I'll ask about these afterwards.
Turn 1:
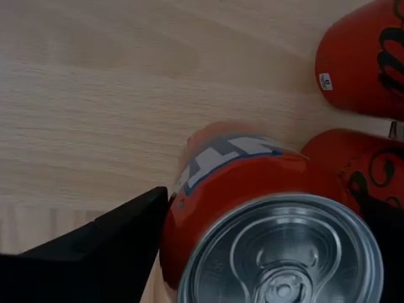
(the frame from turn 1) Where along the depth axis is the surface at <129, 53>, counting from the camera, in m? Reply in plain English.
That's 0.173 meters.
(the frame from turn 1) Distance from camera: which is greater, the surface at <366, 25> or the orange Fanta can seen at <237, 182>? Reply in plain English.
Probably the surface at <366, 25>.
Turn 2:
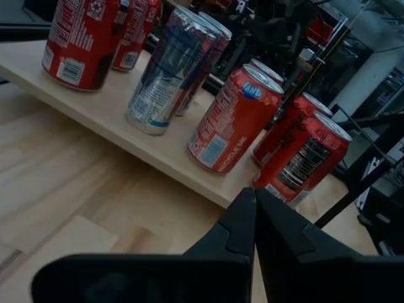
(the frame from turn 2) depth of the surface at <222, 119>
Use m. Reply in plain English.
Somewhere near 0.293 meters.
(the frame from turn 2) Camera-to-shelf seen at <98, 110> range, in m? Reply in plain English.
It's roughly 0.321 meters from the lens.
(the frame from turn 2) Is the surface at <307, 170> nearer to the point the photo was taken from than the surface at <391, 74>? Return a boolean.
true
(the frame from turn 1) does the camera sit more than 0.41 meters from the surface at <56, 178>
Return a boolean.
false
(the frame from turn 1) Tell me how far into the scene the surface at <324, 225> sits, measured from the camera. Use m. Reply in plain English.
0.070 meters.
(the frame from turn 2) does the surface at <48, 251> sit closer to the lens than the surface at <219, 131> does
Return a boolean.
true
